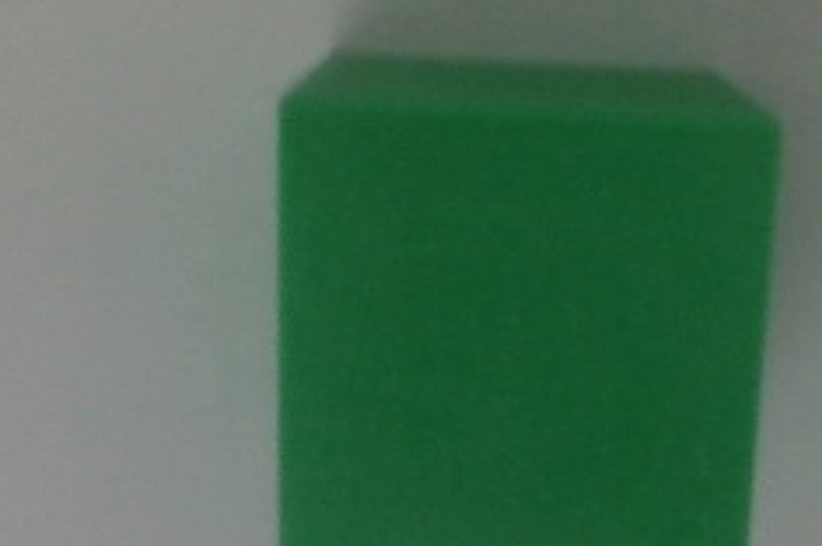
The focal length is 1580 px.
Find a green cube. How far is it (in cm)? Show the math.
Pixel: (526, 204)
Edges: (281, 313), (763, 330)
Apparent size = √((763 − 281)² + (330 − 313)²) = 482 px
Physical size ≈ 4.7 cm
Distance from the camera = focal length × physical size / apparent size = 1580 × 4.7 / 482 = 15.4 cm
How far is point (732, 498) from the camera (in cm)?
15.8
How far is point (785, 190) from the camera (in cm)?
20.4
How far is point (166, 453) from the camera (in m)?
0.213
